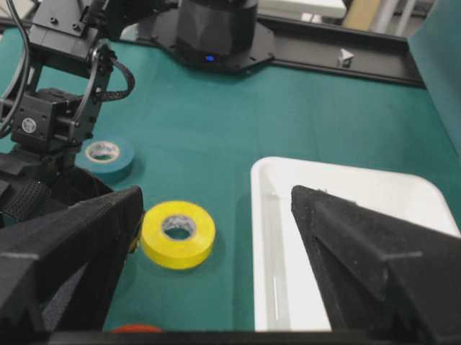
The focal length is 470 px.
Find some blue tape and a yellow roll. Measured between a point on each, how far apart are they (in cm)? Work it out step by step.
Blue tape: at (106, 156), depth ≈ 53.4 cm
Yellow roll: at (176, 254), depth ≈ 43.3 cm
Difference across the image ≈ 13.3 cm
Depth difference = 53.4 - 43.3 = 10.1 cm
Straight-line distance = √(difference across the image² + depth difference²) = √(13.3² + 10.1²) = 16.7 cm
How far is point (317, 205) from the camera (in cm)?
12.9
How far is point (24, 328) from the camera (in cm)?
8.2
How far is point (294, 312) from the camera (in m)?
0.425
